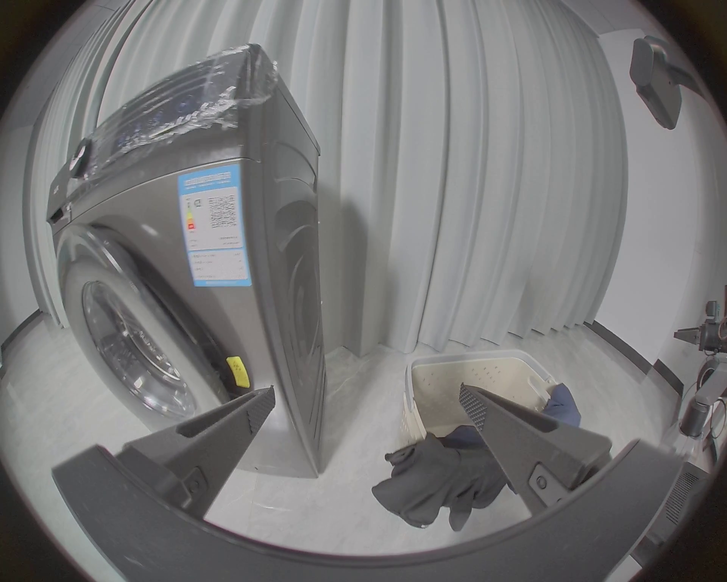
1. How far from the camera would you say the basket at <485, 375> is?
Its depth is about 483 millimeters.
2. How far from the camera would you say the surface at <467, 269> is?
Its depth is about 812 millimeters.
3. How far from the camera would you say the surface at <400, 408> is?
Its depth is about 671 millimeters.
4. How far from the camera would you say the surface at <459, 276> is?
Its depth is about 784 millimeters.
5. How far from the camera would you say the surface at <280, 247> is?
Its depth is about 223 millimeters.
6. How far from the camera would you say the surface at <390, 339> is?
Its depth is about 965 millimeters.
